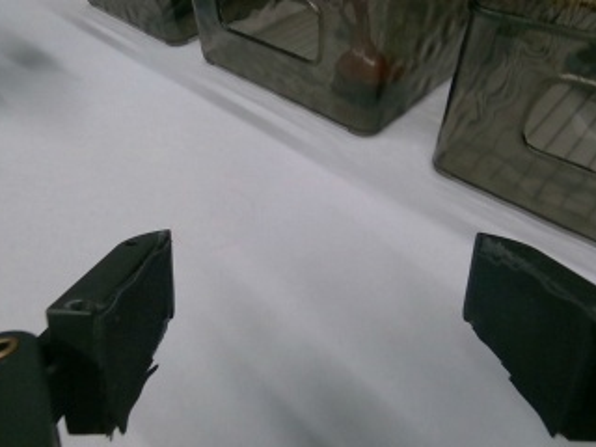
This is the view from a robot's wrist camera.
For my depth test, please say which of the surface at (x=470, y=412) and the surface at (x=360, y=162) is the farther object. The surface at (x=360, y=162).
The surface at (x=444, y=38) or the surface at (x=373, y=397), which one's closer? The surface at (x=373, y=397).
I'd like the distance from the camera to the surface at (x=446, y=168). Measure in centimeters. 20 centimetres.
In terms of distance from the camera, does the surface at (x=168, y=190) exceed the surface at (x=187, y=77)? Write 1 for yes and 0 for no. 0
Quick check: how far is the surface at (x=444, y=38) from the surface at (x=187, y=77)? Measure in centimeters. 16 centimetres.
